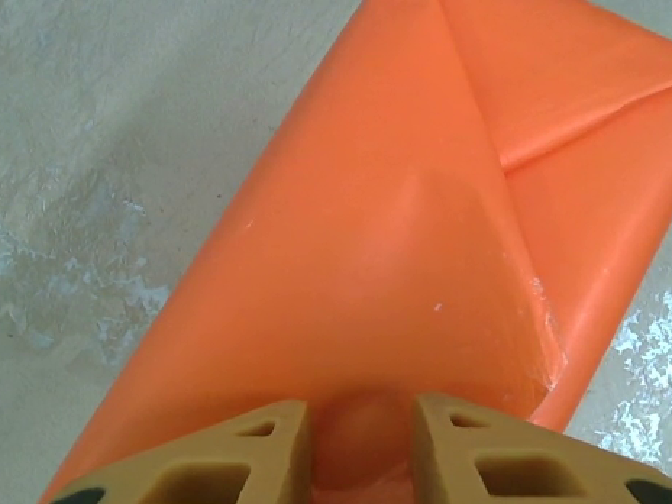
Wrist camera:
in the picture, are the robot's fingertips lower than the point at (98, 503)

no

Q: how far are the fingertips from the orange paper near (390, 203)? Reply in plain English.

approx 36 millimeters

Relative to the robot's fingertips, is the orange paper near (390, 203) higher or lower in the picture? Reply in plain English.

In the picture, the orange paper near (390, 203) appears higher than the robot's fingertips.

